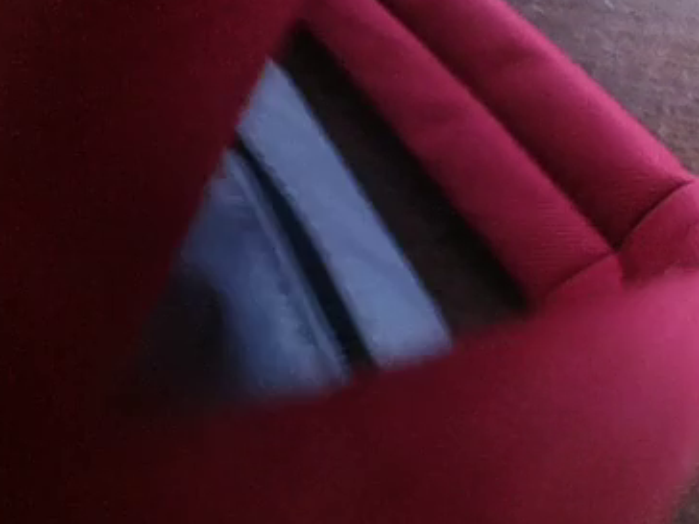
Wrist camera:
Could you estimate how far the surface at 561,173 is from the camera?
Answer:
approximately 12.3 cm
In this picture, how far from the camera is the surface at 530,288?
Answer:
approximately 12.7 cm
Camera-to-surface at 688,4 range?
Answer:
approximately 11.6 cm
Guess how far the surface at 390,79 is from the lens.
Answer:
approximately 14.7 cm
